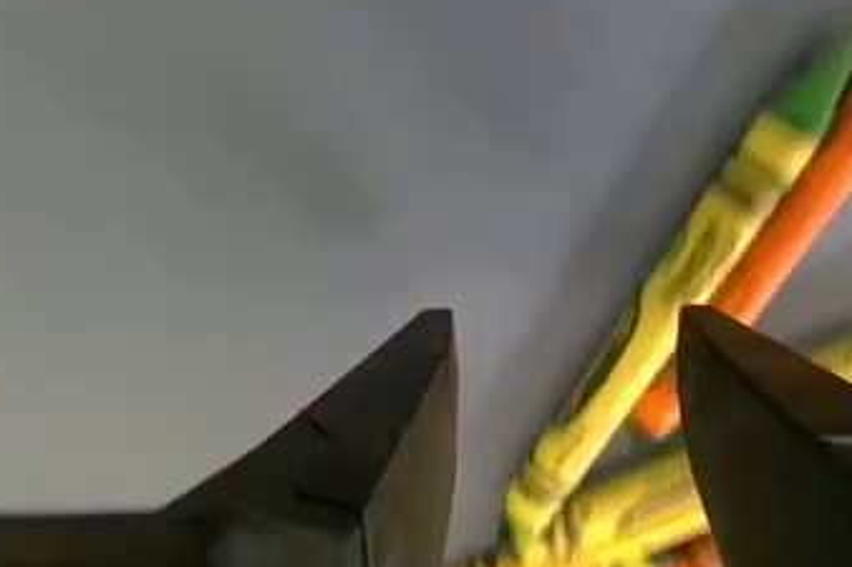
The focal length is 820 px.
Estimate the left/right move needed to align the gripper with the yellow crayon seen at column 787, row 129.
27 mm to the right.
